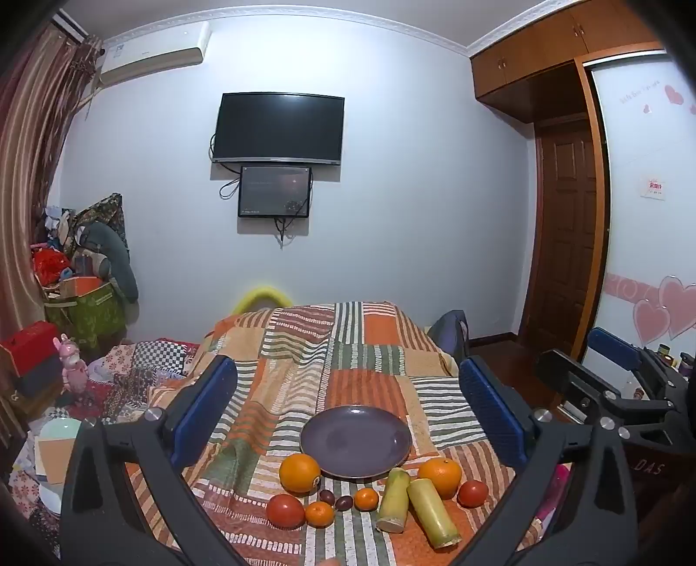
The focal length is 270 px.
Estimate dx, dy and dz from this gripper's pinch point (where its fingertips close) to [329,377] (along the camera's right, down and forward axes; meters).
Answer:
(-0.048, 0.197, 0.483)

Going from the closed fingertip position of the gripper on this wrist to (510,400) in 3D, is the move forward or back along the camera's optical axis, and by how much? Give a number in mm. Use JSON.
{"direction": "back", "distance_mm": 53}

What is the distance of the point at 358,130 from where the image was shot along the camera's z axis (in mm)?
1442

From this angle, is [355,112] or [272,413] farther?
[355,112]

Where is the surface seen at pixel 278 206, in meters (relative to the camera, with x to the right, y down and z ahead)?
(-0.380, -0.400, 1.363)

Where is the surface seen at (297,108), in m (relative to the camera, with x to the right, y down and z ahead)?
(-0.293, -0.977, 1.265)

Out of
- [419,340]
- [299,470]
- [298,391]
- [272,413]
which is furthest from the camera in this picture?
[419,340]

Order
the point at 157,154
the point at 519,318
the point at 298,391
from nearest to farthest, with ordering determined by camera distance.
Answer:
1. the point at 298,391
2. the point at 157,154
3. the point at 519,318

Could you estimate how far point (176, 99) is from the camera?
1.098 meters

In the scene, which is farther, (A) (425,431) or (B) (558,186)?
(B) (558,186)

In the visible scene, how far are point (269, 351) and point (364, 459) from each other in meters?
0.403

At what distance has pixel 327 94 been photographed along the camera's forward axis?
134.1 centimetres

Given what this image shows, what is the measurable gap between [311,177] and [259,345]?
1.079 meters

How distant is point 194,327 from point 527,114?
9.729 feet

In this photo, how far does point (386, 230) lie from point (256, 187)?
815 millimetres

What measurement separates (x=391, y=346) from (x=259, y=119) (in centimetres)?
134.0

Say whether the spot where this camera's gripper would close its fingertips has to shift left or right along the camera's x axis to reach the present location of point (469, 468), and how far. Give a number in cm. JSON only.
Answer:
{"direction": "right", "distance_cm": 19.7}

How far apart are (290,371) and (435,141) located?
1.674 m

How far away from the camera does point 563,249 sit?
158.9cm

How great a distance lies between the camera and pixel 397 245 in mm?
1671

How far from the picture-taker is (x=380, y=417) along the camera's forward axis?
18.49 inches

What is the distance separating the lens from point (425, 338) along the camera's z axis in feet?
2.822

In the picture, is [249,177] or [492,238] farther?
[492,238]

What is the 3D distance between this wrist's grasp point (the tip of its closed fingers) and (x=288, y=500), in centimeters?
27.6

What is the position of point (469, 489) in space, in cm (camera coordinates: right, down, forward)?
(17.1, 29.6, 26.5)

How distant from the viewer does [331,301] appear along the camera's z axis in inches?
64.54

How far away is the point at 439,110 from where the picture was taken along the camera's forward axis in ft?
5.015
